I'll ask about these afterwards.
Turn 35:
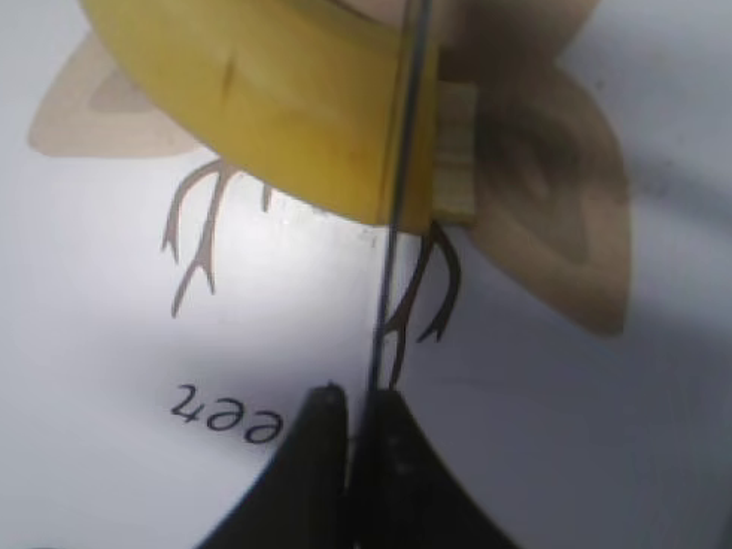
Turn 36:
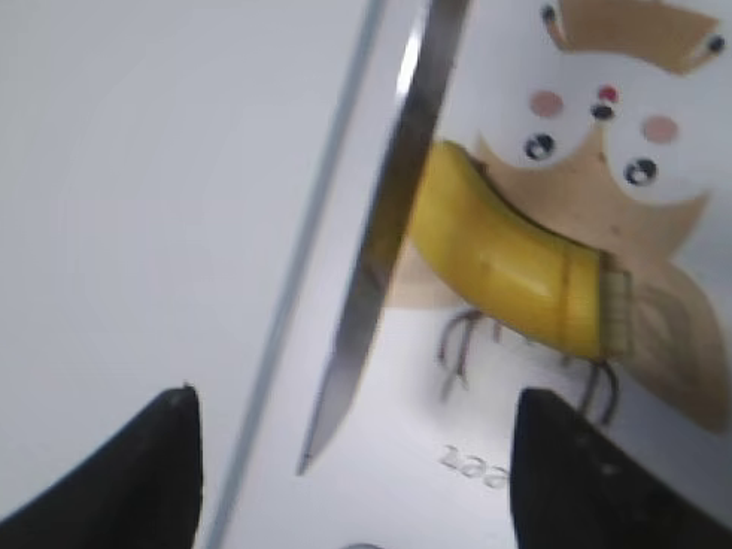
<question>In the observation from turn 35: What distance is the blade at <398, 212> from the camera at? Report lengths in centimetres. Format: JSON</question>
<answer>{"answer_cm": 13.9}</answer>
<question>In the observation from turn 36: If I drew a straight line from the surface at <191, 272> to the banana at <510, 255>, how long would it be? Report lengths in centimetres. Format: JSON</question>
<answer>{"answer_cm": 14.3}</answer>
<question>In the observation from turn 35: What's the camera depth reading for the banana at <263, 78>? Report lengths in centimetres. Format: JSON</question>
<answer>{"answer_cm": 12.6}</answer>
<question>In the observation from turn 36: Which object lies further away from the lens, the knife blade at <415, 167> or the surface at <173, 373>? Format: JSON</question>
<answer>{"answer": "surface at <173, 373>"}</answer>
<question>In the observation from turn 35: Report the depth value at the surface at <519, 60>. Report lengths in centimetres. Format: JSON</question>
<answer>{"answer_cm": 15.1}</answer>
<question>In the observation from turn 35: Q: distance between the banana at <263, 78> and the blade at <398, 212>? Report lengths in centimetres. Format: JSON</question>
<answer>{"answer_cm": 3.6}</answer>
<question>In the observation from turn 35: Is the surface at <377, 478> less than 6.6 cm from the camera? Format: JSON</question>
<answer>{"answer": false}</answer>
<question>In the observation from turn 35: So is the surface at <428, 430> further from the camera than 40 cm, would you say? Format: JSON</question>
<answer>{"answer": false}</answer>
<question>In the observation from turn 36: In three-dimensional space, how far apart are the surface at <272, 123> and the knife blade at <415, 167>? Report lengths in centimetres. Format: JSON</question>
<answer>{"answer_cm": 7.3}</answer>
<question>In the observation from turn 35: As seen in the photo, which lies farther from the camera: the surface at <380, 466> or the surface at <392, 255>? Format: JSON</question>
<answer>{"answer": "surface at <392, 255>"}</answer>
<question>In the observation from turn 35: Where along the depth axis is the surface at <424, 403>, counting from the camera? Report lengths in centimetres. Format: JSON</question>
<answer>{"answer_cm": 16.5}</answer>
